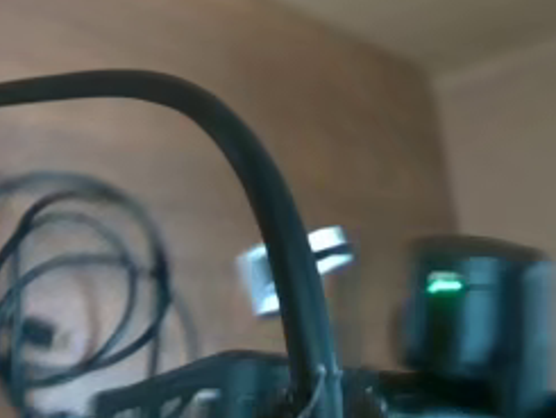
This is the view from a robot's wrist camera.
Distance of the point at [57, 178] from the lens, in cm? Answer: 50.7 centimetres.
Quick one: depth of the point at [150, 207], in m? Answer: 0.570 metres.
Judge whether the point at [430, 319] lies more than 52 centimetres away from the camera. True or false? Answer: False.
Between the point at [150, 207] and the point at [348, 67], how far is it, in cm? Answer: 38.1 centimetres.
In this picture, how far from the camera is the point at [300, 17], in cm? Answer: 80.0 centimetres.
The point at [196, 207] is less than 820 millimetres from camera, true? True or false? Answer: True.
